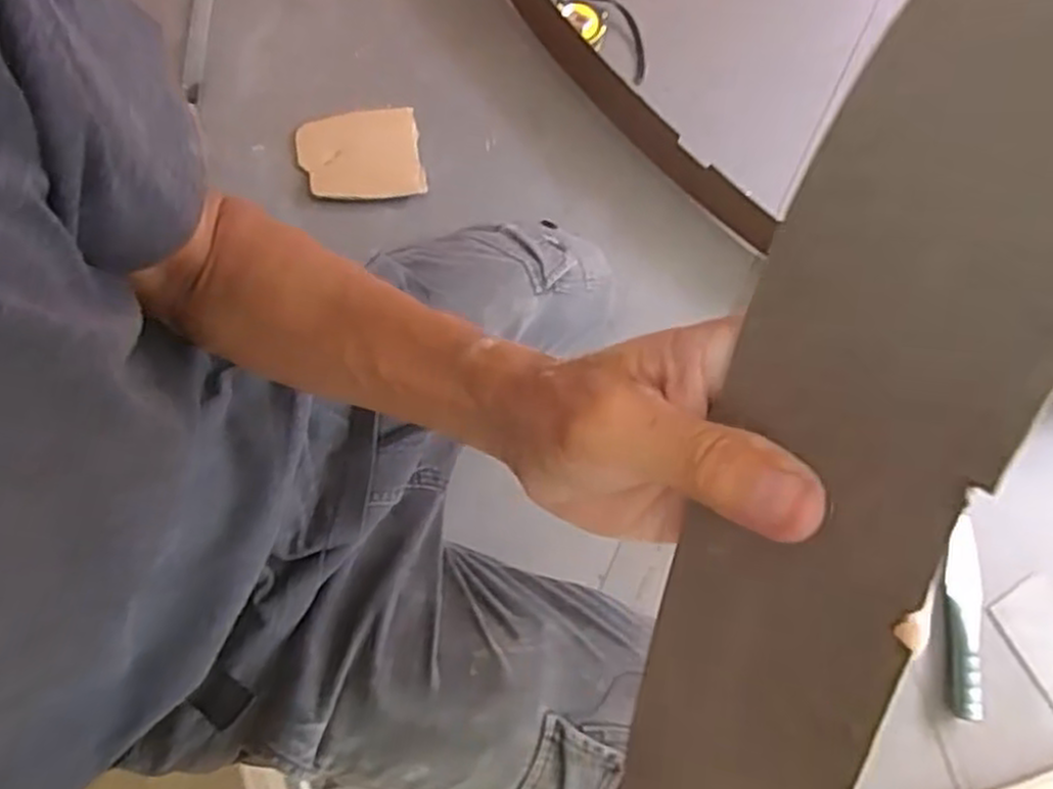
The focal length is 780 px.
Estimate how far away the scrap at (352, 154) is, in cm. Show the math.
Opposite edges: (295, 154), (420, 154)
True size ≈ 14.1 cm
Apparent size = 420 − 295 = 125 px
Depth = focal length × true size / apparent size = 780 × 14.1 / 125 = 88.0 cm
